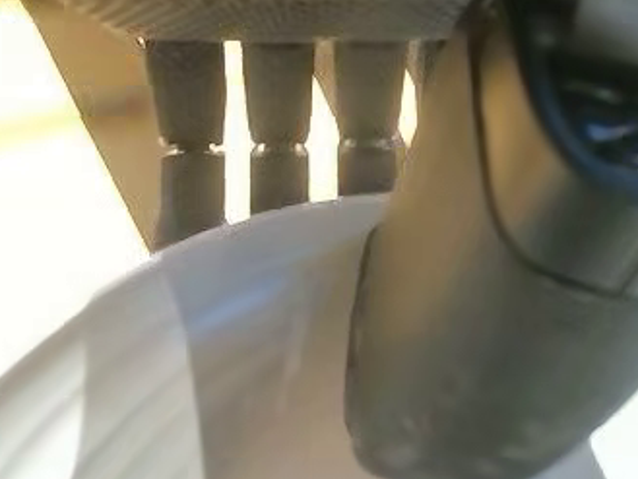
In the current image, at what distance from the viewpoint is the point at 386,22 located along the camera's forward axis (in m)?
0.075

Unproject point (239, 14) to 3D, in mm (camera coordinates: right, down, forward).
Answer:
(-10, -29, 76)

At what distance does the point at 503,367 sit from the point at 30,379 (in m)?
0.077

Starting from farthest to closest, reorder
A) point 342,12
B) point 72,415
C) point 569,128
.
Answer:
point 72,415 → point 342,12 → point 569,128

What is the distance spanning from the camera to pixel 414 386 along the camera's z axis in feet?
0.263

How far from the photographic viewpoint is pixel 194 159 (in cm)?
13.0

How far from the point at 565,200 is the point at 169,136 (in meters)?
0.095

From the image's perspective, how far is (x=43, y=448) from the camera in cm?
10.1

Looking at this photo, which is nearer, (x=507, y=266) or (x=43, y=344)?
(x=507, y=266)

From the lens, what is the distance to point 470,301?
65mm

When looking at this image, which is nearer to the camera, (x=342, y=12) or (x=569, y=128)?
(x=569, y=128)

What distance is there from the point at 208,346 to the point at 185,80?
52 mm

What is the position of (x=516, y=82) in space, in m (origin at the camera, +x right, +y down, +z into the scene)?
(0.018, -0.014, 0.053)

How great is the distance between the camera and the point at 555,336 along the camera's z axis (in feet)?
0.204

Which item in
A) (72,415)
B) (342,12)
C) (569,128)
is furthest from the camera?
(72,415)

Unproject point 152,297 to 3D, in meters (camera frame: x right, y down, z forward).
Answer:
(-0.029, 0.010, 0.106)

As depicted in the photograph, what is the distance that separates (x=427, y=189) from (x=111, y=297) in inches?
2.53

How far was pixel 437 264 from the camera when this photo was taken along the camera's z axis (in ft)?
0.221

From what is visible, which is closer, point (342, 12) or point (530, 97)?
point (530, 97)

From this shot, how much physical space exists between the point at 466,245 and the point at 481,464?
4.0 cm

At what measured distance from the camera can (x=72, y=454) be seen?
103 millimetres

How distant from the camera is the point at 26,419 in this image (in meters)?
0.100
